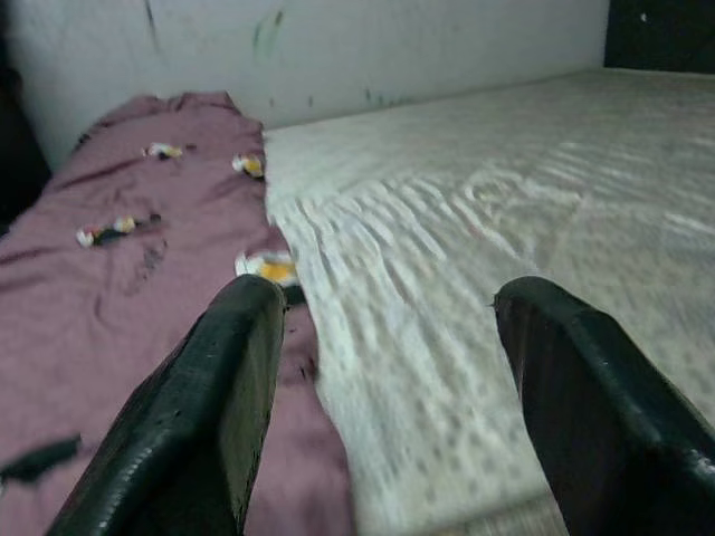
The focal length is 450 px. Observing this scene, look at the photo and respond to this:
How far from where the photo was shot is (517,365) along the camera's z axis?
0.313ft

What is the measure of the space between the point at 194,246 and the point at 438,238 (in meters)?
0.313

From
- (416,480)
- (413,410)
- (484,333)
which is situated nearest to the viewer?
(416,480)

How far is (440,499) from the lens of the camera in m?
0.275

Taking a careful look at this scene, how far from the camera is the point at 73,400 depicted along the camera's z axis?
362 millimetres

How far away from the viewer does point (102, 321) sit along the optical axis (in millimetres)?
465

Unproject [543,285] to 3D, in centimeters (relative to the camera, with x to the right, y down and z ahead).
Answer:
(3.8, 0.5, 9.4)

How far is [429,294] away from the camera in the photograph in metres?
0.470

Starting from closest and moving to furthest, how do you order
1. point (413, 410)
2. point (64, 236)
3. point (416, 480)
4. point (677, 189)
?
point (416, 480) < point (413, 410) < point (677, 189) < point (64, 236)

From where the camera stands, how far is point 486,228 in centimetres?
58.5

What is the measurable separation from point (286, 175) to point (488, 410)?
0.700 meters

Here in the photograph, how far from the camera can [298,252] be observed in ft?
1.974

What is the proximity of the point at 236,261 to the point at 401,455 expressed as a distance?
318mm

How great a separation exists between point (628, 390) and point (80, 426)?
14.75 inches

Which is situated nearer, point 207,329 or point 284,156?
point 207,329

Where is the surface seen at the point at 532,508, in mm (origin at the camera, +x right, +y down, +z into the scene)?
(101, 143, 266)

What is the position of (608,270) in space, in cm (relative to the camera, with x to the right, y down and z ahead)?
(25.2, 0.8, 46.1)

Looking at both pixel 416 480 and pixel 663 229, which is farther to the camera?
pixel 663 229

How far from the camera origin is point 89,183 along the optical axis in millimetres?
958

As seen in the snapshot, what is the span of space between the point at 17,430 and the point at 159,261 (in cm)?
25.3

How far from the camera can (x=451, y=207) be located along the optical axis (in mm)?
662

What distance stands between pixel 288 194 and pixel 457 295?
1.466 ft

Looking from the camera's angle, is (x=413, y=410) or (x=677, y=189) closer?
(x=413, y=410)
